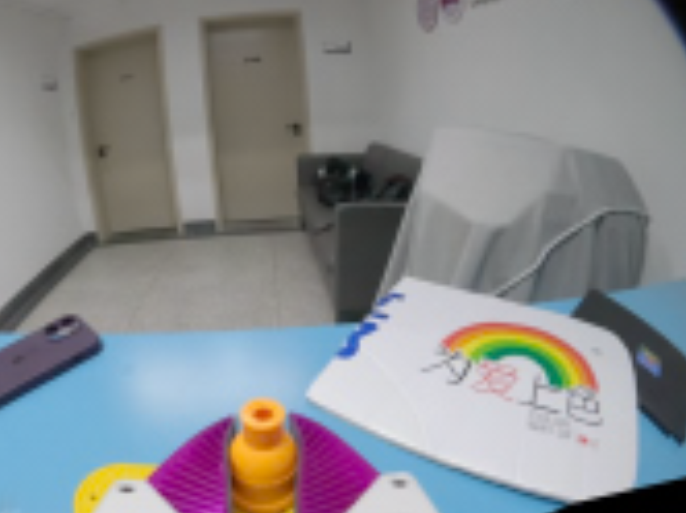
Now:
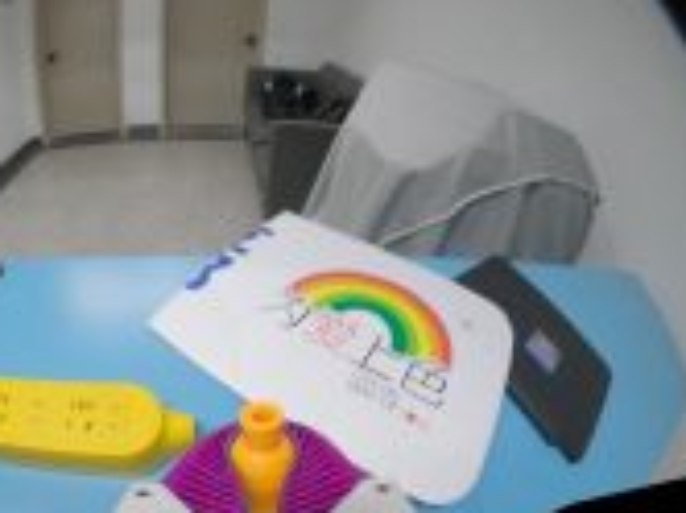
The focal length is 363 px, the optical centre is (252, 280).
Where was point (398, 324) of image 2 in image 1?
[547, 362]
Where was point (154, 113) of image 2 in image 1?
[210, 208]
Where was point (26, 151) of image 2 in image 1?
[82, 246]
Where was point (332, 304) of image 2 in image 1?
[487, 354]
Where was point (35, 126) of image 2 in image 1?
[89, 221]
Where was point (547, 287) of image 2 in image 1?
[634, 308]
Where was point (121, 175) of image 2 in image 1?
[183, 271]
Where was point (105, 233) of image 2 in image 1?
[172, 328]
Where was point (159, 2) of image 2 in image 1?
[203, 93]
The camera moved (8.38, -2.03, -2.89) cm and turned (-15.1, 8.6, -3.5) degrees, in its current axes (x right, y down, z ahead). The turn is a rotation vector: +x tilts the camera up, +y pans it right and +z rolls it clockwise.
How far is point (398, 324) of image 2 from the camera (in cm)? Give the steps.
In image 1: (547, 362)
Lens distortion: too large to triangulate
Depth by eye ≈ 30.0 cm
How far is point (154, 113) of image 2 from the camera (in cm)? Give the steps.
In image 1: (210, 208)
Lens distortion: too large to triangulate
Depth by eye ≈ 297.7 cm
